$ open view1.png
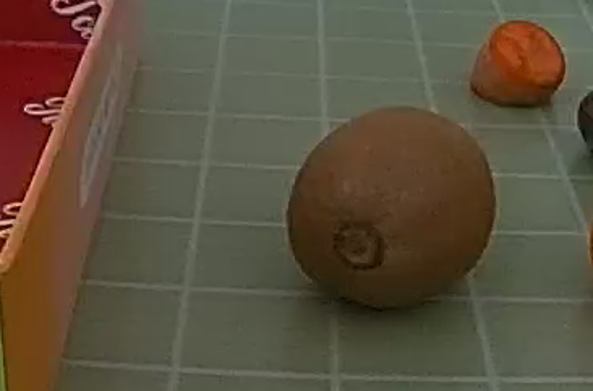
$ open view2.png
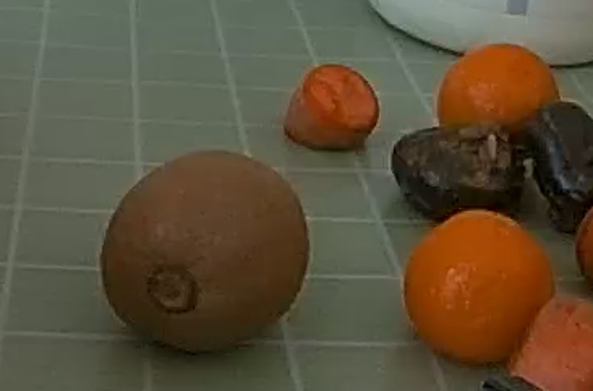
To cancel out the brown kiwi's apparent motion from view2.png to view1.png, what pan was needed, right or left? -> right
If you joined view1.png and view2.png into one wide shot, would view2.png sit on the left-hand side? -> no
